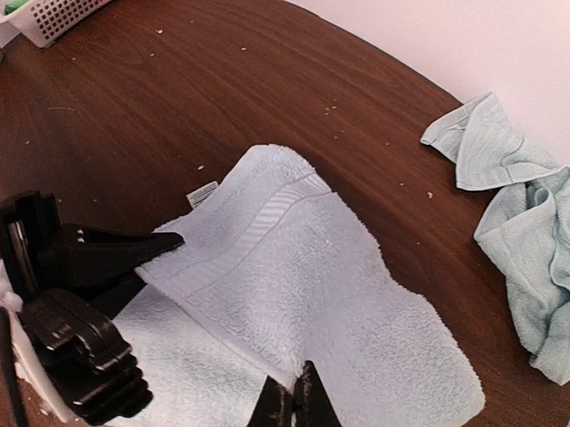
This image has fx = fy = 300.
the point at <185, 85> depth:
0.31 m
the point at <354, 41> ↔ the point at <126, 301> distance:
0.40 m
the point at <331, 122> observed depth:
0.30 m
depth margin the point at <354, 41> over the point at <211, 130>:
0.07 m
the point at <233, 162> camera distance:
0.28 m
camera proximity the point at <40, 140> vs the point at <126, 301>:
The point at <126, 301>
